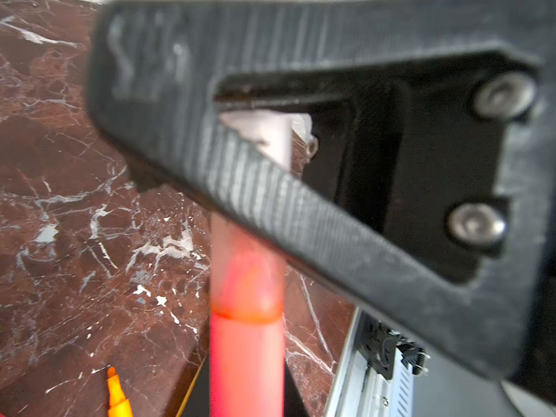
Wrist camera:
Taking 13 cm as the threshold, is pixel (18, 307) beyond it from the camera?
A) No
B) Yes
B

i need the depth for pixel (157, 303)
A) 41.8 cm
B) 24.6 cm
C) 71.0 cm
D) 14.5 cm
B

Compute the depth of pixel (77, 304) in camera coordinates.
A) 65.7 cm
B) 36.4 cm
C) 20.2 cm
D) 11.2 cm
C

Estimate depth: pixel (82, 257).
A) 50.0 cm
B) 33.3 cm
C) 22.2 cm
C

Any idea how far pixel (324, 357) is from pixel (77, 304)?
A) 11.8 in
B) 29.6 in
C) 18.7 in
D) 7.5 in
A

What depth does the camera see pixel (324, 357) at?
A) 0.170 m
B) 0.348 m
B

